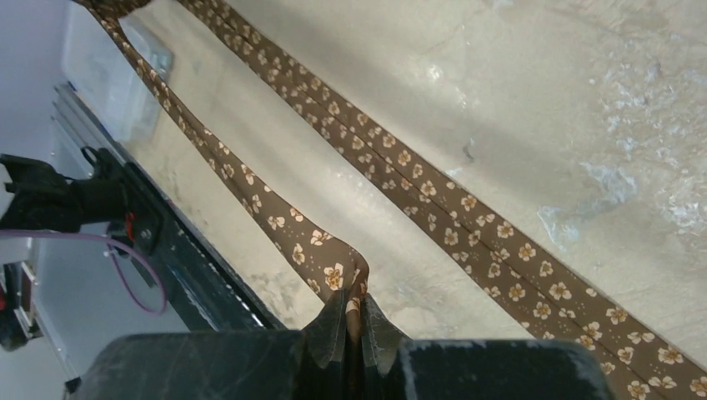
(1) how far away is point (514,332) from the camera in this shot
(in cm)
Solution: 25.6 cm
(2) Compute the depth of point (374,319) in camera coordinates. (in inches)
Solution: 4.1 in
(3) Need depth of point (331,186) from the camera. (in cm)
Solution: 33.4 cm
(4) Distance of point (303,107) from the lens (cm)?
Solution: 33.7 cm
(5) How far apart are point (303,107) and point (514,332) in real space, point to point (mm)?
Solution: 257 mm
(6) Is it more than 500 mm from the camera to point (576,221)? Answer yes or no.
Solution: no
